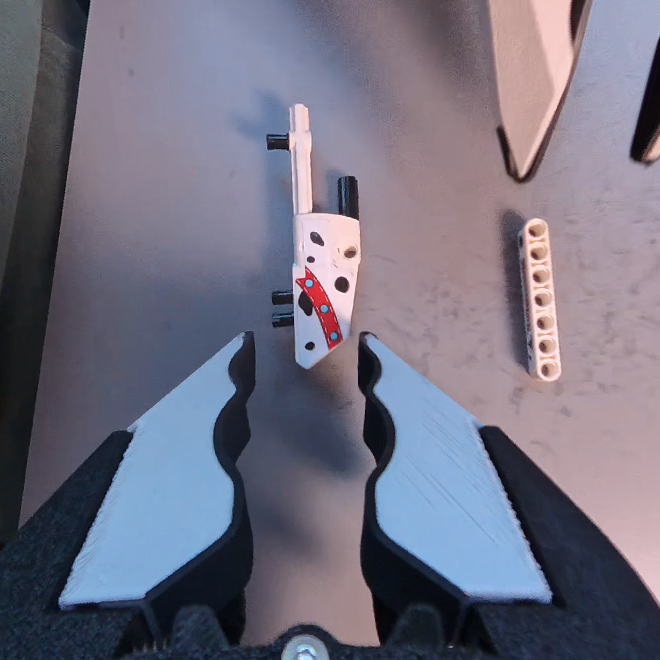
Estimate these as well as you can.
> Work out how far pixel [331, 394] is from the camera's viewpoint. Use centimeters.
Approx. 16.2 cm.
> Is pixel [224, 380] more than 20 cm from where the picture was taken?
Nope.
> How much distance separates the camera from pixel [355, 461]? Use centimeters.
Approx. 15.7 cm.
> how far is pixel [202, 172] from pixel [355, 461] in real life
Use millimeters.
Approx. 130 mm.
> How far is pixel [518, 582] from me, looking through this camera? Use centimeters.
Approx. 6.1 cm.
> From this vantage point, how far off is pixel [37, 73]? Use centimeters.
Approx. 18.8 cm.
